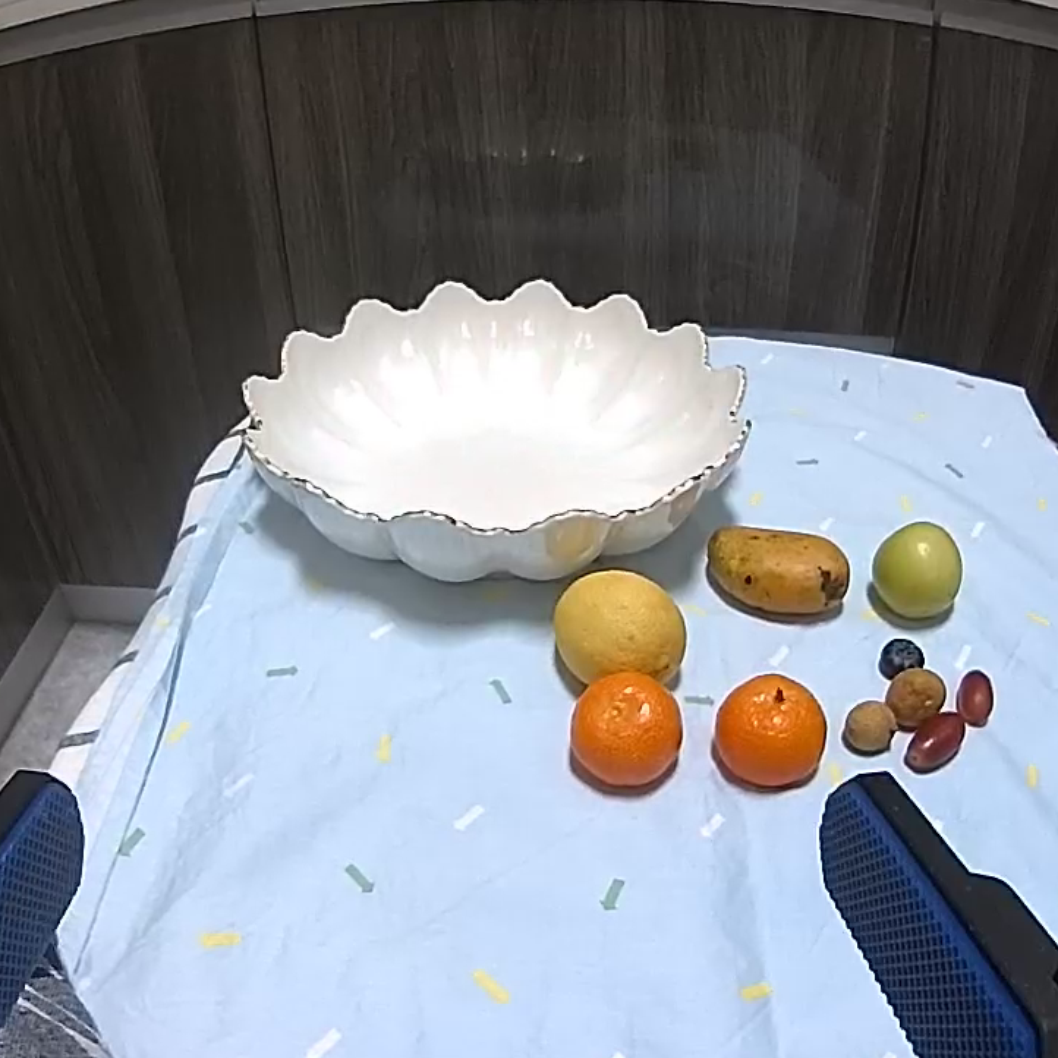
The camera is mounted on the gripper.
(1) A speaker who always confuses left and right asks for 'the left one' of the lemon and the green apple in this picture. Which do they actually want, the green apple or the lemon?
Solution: the green apple
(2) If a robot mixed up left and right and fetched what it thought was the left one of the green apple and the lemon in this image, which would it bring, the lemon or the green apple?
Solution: the green apple
